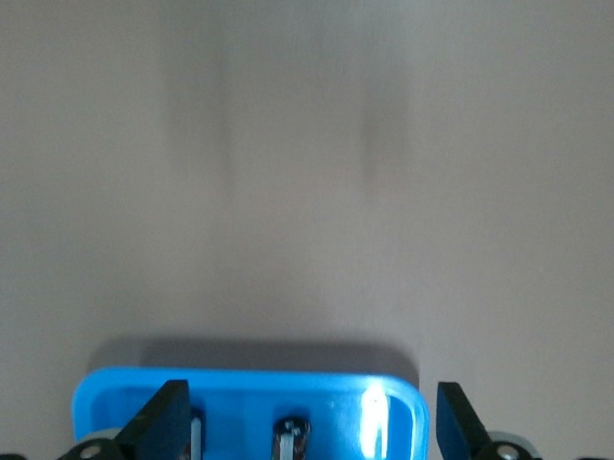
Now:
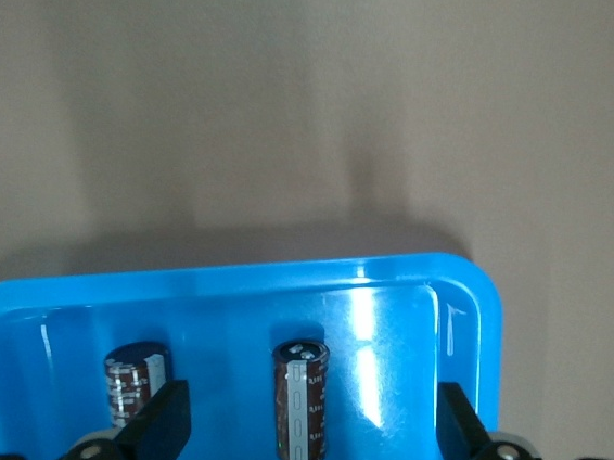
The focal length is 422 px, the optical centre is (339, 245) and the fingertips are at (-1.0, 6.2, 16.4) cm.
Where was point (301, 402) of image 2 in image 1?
out of view
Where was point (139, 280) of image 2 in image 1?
[190, 374]
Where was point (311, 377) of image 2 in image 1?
[296, 447]
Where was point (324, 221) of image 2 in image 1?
[320, 343]
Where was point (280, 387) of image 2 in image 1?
[275, 450]
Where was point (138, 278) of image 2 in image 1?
[189, 373]
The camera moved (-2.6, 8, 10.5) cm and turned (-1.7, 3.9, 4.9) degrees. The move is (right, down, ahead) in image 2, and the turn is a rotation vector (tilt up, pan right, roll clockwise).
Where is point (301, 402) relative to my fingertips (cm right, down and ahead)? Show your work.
Match in image 1: out of view, so can't triangulate
Depth ~ 21.0 cm
Right of the camera = (x - centre x) * depth / focal length = (301 - 339) * 21.0 / 422 = -1.9 cm
Down from the camera = (y - centre y) * depth / focal length = (402 - 245) * 21.0 / 422 = 7.8 cm
From the fingertips = (right, down, depth) - fingertips = (-1.9, 7.8, 21.0) - (-1.0, 6.2, 16.4) = (-0.9, 1.6, 4.6) cm
Between the fingers? no
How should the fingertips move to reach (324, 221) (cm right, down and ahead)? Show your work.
Match in image 1: (320, 343)
Lens distortion: small
With the camera's turn undone = (320, 343) rotated by (1.7, -3.9, -4.9) degrees = (299, 333)
Parallax in y = 333 - 221 = 112 px
Pixels from centre = 333 - 245 = 88 px
Depth = (focal length * move down - pixels from centre * move ahead) / parallax = (422 * 8 - 88 * 10.5) / 112 = (3376 - 924) / 112 = 2452 / 112 = 21.9 cm
Right of the camera = (x - centre x) * depth / focal length = (324 - 339) * 21.9 / 422 = -0.8 cm
Down from the camera = (y - centre y) * depth / focal length = (221 - 245) * 21.9 / 422 = -1.2 cm
From the fingertips = (right, down, depth) - fingertips = (-0.8, -1.2, 21.9) - (-1.0, 6.2, 16.4) = (0.2, -7.4, 5.5) cm
Between the fingers? no
